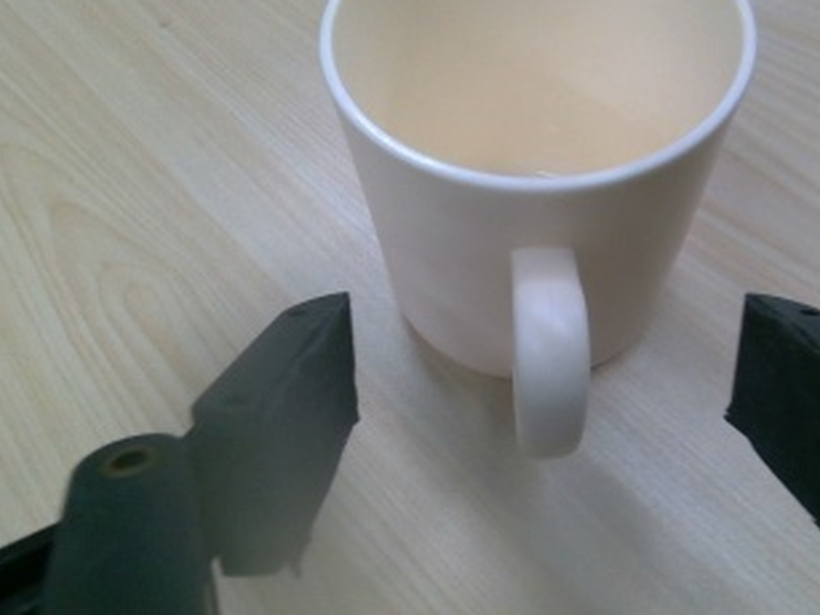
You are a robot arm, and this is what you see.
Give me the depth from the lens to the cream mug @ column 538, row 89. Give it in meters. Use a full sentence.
In camera coordinates, the cream mug @ column 538, row 89 has a depth of 0.18 m.
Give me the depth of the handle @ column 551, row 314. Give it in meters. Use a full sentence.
In camera coordinates, the handle @ column 551, row 314 has a depth of 0.10 m.
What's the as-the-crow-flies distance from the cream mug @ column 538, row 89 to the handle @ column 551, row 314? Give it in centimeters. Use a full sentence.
A straight line from the cream mug @ column 538, row 89 to the handle @ column 551, row 314 would be 10 cm long.
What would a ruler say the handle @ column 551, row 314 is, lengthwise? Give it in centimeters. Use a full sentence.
A ruler laid along the handle @ column 551, row 314 would read about 4 cm.
